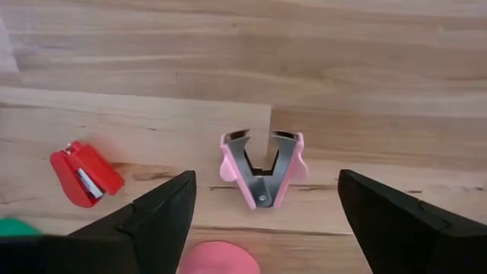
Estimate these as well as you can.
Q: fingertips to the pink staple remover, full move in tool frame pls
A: 2 millimetres to the left / 20 millimetres down / 29 millimetres forward
